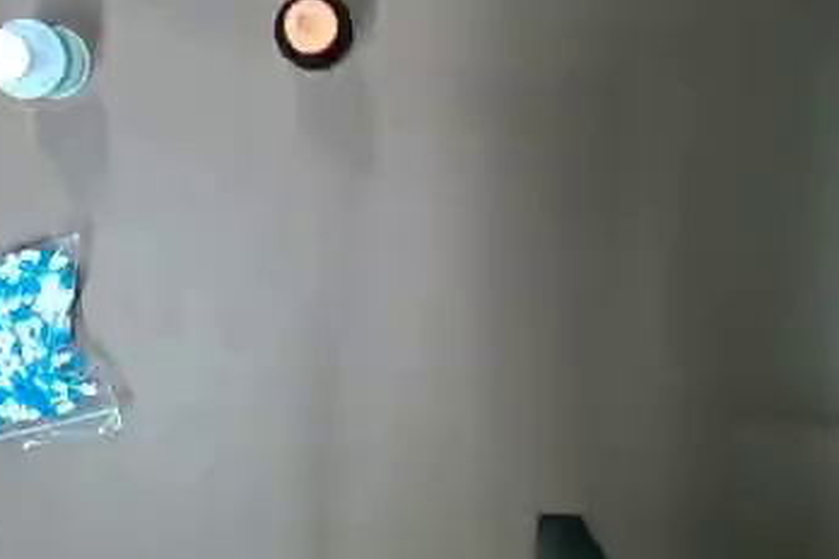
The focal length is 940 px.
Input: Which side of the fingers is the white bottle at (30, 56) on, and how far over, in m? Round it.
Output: Left 0.16 metres
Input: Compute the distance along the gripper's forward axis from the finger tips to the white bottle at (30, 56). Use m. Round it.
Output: 0.38 metres
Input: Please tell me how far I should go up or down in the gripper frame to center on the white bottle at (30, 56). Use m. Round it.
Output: Up 0.10 metres
